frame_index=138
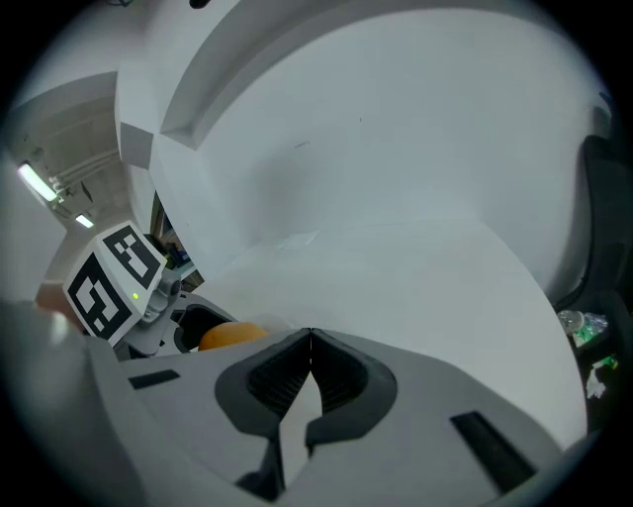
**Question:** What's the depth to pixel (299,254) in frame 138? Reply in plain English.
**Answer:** Close to 41.0 centimeters.

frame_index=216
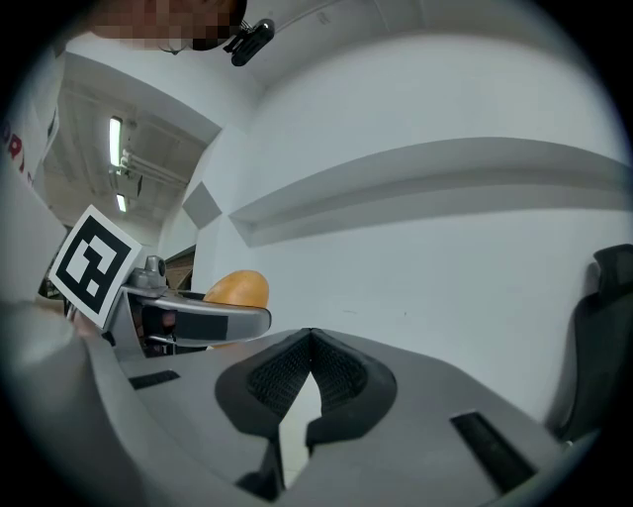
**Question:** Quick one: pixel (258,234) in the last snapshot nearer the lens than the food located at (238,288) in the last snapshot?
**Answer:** no

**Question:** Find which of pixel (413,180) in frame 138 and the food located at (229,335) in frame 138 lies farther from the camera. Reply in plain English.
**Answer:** Pixel (413,180) in frame 138 is further.

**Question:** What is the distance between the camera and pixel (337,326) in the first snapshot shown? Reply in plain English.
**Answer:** I'd say 19.1 centimeters.

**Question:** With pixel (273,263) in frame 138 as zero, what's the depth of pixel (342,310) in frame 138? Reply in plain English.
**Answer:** About -20.8 centimeters.

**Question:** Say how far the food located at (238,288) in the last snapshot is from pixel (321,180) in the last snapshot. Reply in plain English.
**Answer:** Roughly 44.9 centimeters.

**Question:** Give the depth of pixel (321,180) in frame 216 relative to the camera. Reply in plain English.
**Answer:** It's about 47.1 centimeters away.

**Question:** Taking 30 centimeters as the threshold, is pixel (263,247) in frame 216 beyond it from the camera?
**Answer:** yes

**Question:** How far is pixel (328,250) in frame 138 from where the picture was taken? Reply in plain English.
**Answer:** I'd estimate 38.1 centimeters.

